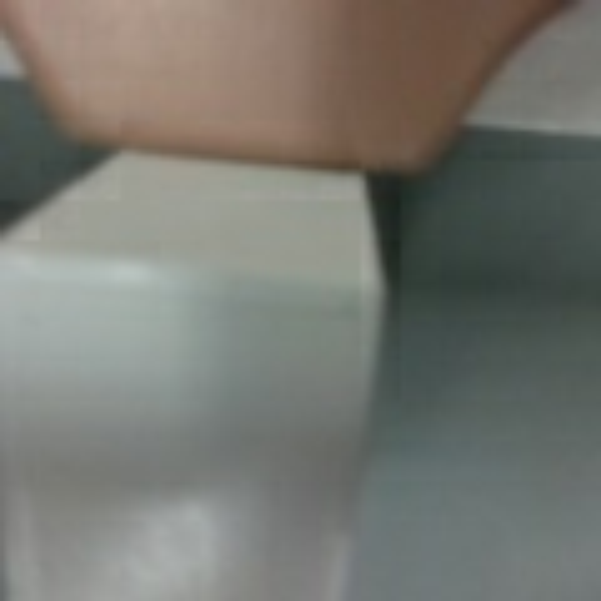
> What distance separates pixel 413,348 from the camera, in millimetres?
121 mm
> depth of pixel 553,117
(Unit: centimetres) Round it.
7 cm
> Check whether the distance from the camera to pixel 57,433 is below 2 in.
yes
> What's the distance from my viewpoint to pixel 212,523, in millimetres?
41 mm
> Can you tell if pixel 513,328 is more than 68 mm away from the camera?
yes
